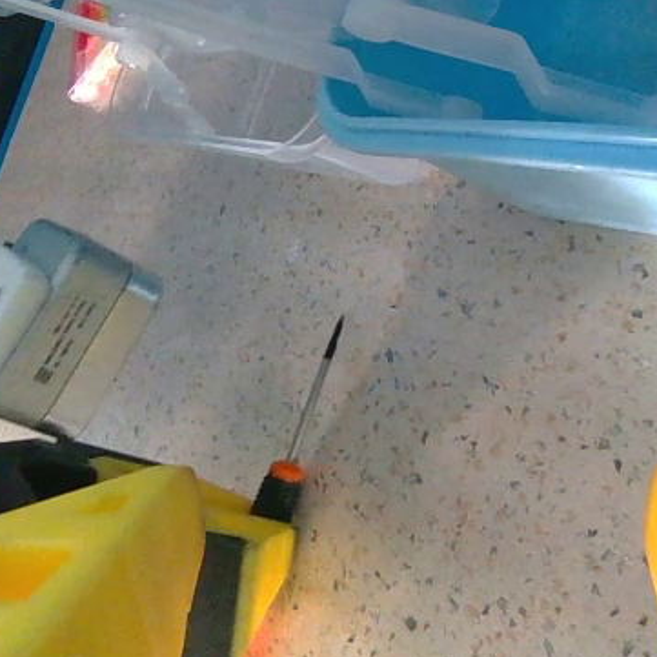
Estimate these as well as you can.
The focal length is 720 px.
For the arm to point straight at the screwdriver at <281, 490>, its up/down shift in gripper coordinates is 9.8 cm down.
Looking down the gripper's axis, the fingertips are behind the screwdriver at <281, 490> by 9.7 cm.
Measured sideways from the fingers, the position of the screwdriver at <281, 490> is 4.3 cm to the left.
